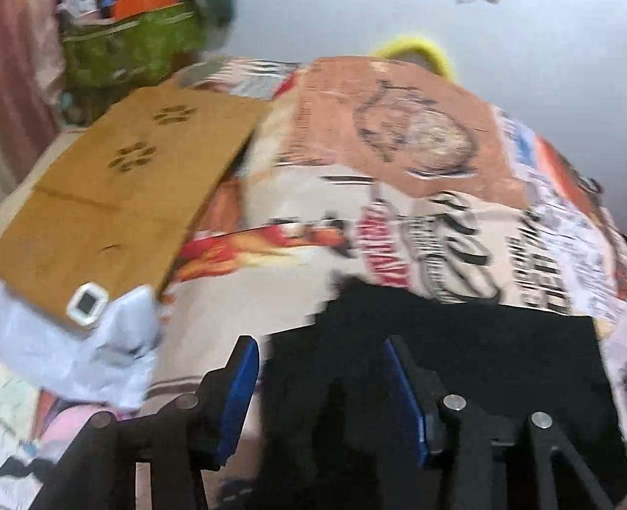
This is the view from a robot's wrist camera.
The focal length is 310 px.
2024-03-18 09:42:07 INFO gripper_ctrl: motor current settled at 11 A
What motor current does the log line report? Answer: 11 A
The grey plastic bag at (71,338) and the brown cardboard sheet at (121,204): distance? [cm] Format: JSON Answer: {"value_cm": 18.8}
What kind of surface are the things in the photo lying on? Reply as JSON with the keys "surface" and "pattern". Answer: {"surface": "fabric cover", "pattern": "printed words and pictures"}
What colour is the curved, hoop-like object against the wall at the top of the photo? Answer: The curved object is yellow.
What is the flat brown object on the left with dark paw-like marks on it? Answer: A piece of cardboard
